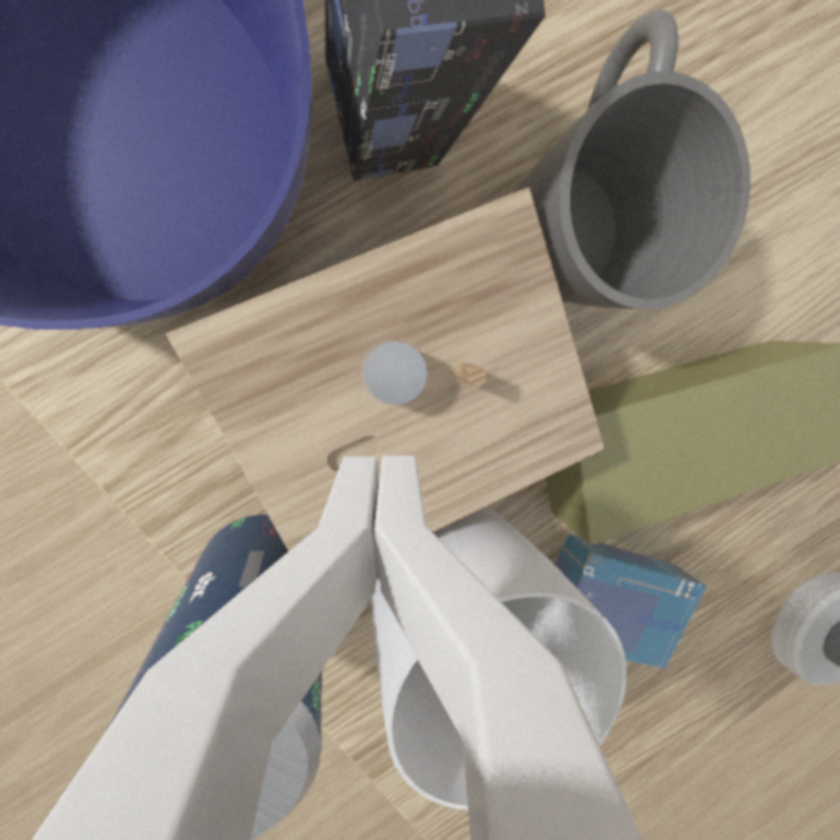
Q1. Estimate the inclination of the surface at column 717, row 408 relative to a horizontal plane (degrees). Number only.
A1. 0

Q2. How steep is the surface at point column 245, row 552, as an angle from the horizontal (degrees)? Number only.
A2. 90

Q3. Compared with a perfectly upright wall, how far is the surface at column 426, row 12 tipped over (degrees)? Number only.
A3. 90

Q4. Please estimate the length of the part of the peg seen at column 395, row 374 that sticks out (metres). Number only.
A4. 0.014

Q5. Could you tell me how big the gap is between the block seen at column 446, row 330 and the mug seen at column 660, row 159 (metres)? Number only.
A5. 0.007

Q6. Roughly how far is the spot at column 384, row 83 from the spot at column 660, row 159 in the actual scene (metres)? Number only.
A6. 0.146

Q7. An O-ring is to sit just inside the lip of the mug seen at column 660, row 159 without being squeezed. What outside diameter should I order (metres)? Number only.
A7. 0.078

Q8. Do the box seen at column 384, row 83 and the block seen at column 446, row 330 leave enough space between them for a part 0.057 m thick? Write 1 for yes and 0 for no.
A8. 0

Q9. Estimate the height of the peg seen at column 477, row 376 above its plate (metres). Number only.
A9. 0.018

